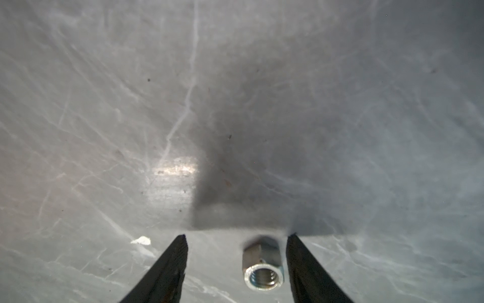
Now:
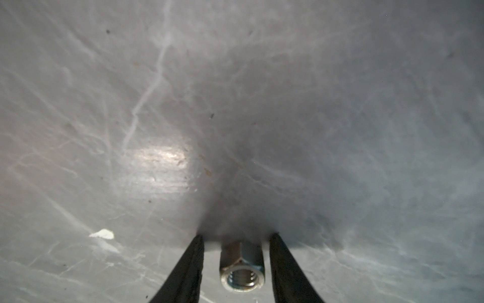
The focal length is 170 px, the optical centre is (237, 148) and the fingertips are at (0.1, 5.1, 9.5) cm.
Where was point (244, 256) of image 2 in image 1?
[263, 257]
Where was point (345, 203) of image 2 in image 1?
[353, 205]
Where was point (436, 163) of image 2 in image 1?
[437, 165]
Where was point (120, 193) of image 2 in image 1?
[156, 204]
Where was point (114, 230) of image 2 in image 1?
[150, 236]
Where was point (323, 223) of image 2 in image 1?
[335, 225]
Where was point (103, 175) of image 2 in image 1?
[143, 190]
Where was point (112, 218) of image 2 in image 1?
[149, 226]
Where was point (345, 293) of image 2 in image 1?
[364, 293]
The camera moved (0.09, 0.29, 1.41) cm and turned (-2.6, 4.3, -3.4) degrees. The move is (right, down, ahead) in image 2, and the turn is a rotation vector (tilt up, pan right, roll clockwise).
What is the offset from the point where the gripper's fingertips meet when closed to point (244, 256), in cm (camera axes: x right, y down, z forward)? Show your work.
Match in image 1: (263, 257)
Lens distortion: small
Corrected for the turn = (263, 257) rotated by (2.6, -4.3, 3.4) degrees = (244, 247)
Disparity in y = 247 - 256 = -9 px, too small to triangulate
Depth by eye: about 8.8 cm
Right of the camera: about 0.4 cm
Down from the camera: about 5.2 cm
Offset = (right, down, depth) - fingertips = (0.4, 5.2, 8.8) - (0.1, 5.1, 9.5) = (0.3, 0.1, -0.7) cm
Would the fingertips close on that exact spot? yes
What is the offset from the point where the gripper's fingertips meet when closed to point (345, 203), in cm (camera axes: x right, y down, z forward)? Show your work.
Match in image 1: (353, 205)
Lens distortion: small
Corrected for the turn = (353, 205) rotated by (2.6, -4.3, 3.4) degrees = (331, 200)
Disparity in x = 331 - 345 = -14 px
Pixels from centre = 331 - 237 = 94 px
Depth = (focal length * move right - pixels from centre * move ahead) / disparity = (170 * 0.09 - 94 * 1.41) / (-14) = (15.3 - 132.54) / (-14) = -117.24 / (-14) = 8.4 cm
Right of the camera = (x - centre x) * depth / focal length = (345 - 237) * 8.4 / 170 = 5.3 cm
Down from the camera = (y - centre y) * depth / focal length = (203 - 148) * 8.4 / 170 = 2.7 cm
Offset = (right, down, depth) - fingertips = (5.3, 2.7, 8.4) - (0.1, 5.1, 9.5) = (5.2, -2.4, -1.1) cm
Would the fingertips close on that exact spot? no
